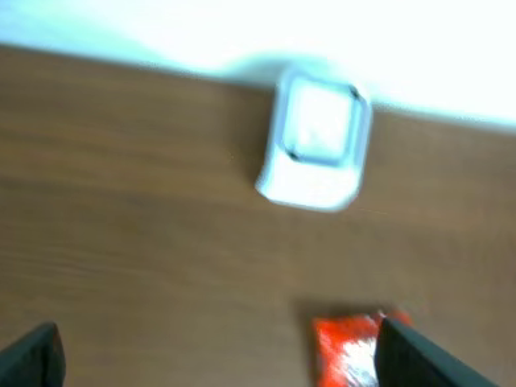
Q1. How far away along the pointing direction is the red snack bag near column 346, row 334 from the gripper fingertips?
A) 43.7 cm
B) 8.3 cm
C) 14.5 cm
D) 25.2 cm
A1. D)

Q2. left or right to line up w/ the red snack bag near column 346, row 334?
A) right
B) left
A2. A)

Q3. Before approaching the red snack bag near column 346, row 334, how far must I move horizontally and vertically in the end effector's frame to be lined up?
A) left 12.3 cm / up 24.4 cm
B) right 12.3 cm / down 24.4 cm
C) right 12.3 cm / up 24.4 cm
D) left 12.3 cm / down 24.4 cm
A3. B)

